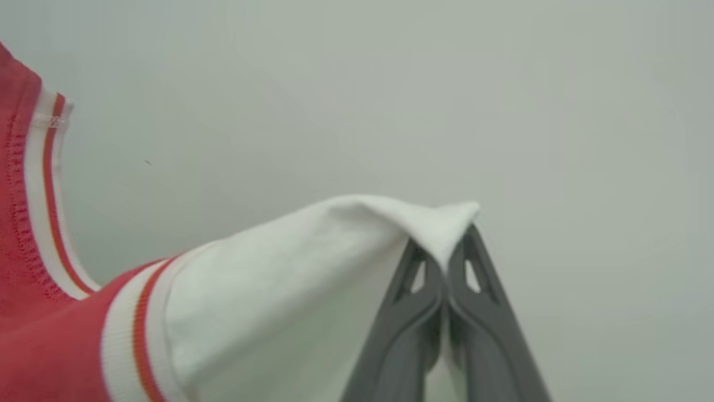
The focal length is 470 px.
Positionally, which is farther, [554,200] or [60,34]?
[60,34]

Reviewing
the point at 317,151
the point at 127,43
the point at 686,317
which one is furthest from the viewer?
the point at 127,43

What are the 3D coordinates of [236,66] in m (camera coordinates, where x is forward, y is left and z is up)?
(0.582, 0.140, 0.160)

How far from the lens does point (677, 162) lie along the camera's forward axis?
39.5 cm

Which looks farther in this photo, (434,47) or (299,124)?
(299,124)

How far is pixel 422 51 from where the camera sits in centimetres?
48.2

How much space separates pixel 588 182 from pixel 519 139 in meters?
0.08

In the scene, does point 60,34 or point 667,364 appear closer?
point 667,364

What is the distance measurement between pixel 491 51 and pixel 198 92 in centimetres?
36.6

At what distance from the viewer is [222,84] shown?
59.5 centimetres

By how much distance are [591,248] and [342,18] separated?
36.2cm

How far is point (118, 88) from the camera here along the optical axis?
0.67 m

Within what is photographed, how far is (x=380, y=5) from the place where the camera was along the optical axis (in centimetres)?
49.1

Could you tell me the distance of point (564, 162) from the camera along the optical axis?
0.44 metres

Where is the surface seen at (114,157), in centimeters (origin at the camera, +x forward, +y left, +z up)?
(69.7, 32.8, 6.0)

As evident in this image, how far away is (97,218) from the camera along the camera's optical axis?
2.420 feet

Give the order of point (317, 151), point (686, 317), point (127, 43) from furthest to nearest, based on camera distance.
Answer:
1. point (127, 43)
2. point (317, 151)
3. point (686, 317)

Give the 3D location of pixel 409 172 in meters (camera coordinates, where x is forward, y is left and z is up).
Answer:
(0.513, -0.059, 0.032)

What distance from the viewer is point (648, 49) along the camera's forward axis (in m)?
0.39

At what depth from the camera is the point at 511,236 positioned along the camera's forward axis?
47.8cm

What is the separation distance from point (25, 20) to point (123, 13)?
0.601ft

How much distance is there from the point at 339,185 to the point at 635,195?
1.060 ft

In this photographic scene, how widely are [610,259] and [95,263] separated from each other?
71.9 centimetres
